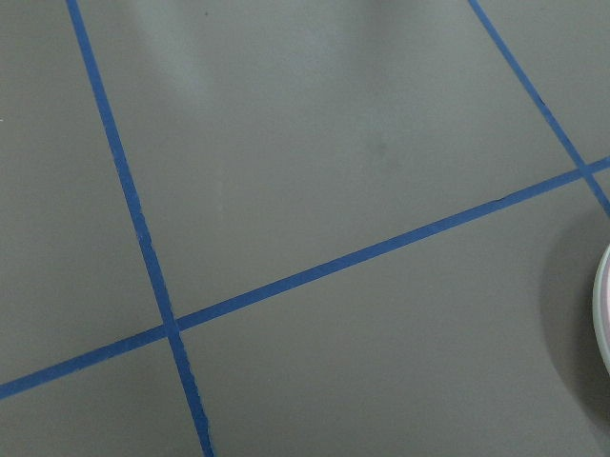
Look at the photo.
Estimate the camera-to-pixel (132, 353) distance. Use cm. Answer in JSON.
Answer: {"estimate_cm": 33.2}
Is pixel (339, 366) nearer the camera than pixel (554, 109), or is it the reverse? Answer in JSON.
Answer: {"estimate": "pixel (339, 366)"}
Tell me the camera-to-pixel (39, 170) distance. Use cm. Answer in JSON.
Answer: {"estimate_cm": 37.2}
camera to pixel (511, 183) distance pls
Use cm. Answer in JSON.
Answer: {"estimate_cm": 41.0}
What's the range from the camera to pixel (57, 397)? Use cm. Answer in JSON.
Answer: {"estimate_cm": 31.8}
